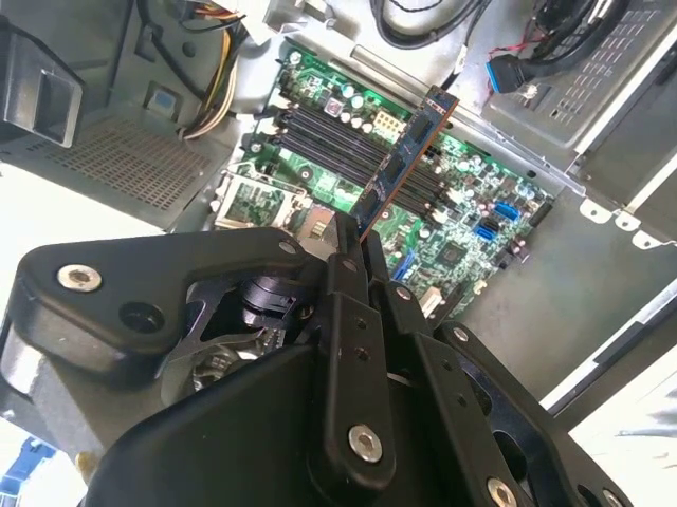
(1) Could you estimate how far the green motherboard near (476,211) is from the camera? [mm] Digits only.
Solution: 353
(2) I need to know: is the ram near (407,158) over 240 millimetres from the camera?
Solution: no
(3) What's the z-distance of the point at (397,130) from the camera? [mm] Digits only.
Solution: 309
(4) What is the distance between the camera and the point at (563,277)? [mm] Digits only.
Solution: 310
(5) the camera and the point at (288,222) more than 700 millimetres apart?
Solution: no
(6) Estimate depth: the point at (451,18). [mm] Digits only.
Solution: 294
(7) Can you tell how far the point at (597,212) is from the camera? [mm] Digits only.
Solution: 197
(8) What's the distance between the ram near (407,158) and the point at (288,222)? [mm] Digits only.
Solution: 216
